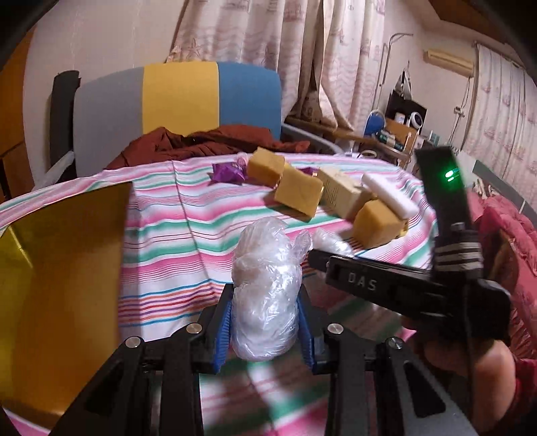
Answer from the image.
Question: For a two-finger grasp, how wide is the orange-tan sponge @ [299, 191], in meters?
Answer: 0.062 meters, roughly.

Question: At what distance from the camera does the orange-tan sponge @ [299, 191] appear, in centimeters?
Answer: The camera is 28.1 centimeters from the orange-tan sponge @ [299, 191].

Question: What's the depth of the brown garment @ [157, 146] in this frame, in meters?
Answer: 0.511 meters, roughly.

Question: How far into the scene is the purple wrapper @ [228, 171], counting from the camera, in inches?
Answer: Somewhere near 13.3 inches.

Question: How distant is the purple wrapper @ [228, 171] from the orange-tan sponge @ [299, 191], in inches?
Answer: They're about 5.2 inches apart.

